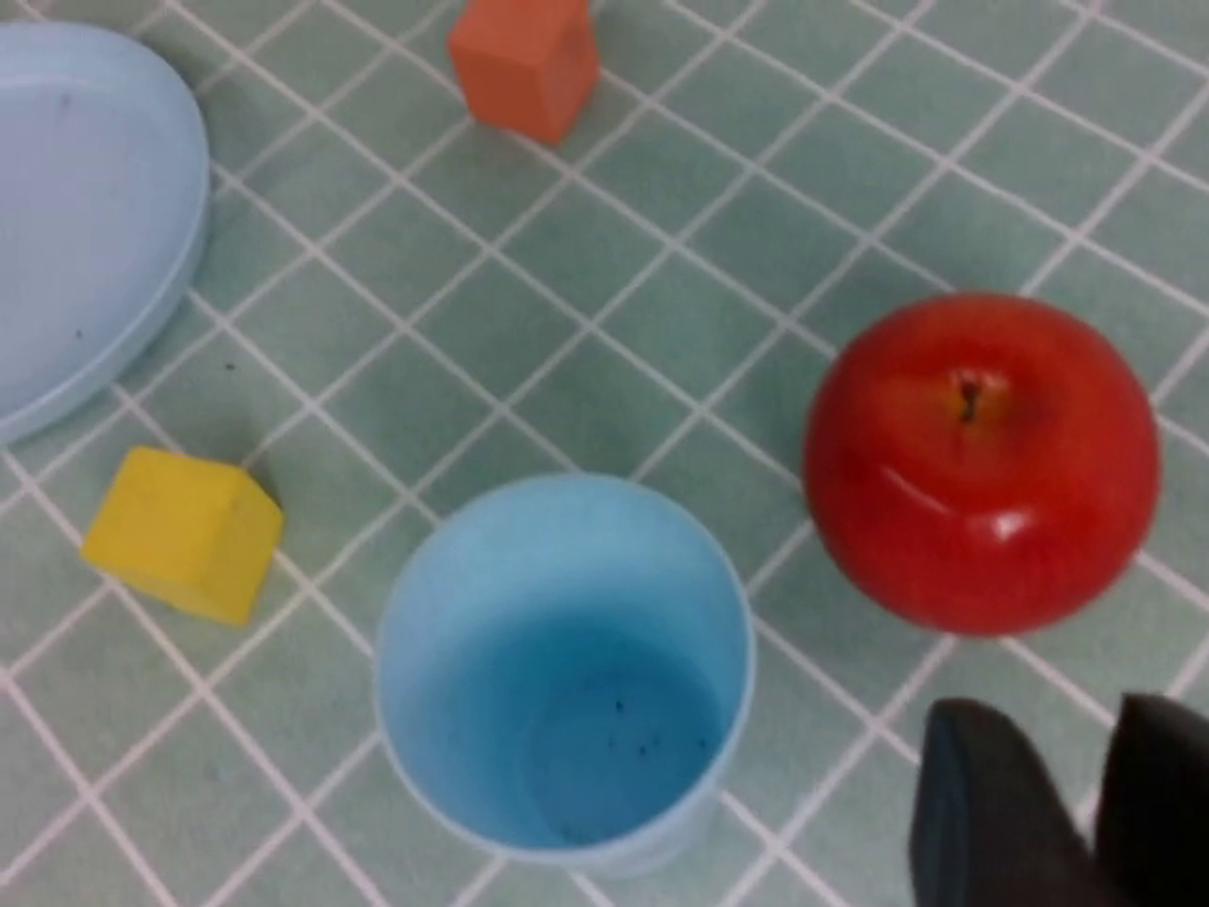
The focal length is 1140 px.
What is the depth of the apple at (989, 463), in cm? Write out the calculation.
Physical size ≈ 8.4 cm
Edge pixels: (803, 463), (1158, 463)
Apparent size = 1158 - 803 = 355 px
Depth = focal length × physical size / apparent size = 1140 × 8.4 / 355 = 27.0 cm
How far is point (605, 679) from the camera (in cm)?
30.7
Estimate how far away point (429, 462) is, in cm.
36.0
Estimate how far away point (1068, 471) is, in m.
0.266
